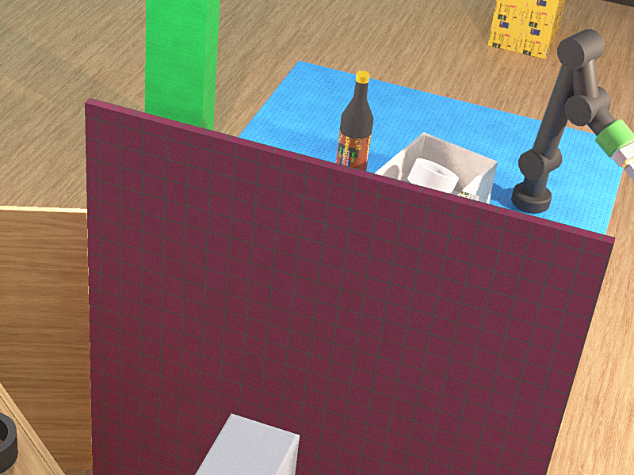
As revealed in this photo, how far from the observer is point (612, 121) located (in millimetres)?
2735

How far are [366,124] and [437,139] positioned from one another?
0.204 m

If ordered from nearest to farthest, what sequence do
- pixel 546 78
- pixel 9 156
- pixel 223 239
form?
pixel 223 239, pixel 9 156, pixel 546 78

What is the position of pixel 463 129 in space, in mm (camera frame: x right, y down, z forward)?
(385, -285, 3247)

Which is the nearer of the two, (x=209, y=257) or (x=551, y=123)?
(x=209, y=257)

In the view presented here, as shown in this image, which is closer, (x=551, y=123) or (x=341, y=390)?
(x=341, y=390)

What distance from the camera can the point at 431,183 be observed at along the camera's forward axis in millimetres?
2789

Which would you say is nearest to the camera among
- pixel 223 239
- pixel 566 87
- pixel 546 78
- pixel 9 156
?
pixel 223 239

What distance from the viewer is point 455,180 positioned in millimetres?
2806

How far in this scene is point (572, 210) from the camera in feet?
9.789

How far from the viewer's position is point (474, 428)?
2.331 m

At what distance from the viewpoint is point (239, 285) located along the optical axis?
233.0cm

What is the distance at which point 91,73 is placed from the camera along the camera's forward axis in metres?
4.587

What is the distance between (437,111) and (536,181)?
1.579ft

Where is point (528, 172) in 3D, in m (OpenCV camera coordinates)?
(0.500, -0.152, 2.909)

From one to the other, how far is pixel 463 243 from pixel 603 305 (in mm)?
1757

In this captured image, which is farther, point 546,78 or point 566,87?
point 546,78

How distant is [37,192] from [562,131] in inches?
71.97

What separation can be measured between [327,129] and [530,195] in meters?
0.565

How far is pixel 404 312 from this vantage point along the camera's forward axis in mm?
2234

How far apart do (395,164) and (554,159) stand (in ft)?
1.229

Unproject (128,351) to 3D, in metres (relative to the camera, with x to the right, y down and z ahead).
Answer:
(-0.386, 0.235, 2.529)

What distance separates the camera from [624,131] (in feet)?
8.918
